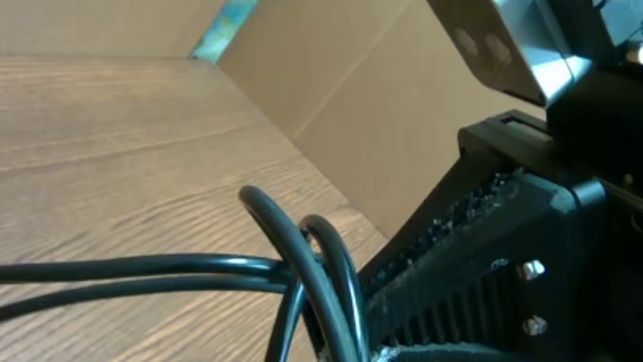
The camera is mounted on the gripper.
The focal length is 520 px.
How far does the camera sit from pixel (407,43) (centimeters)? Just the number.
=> 84.6
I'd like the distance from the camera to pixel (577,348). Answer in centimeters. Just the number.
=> 15.4
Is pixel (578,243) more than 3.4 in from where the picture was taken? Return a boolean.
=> true
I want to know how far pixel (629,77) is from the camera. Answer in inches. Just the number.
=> 5.1
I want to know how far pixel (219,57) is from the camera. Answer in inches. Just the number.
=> 39.5
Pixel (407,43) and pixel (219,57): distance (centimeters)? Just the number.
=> 36.6
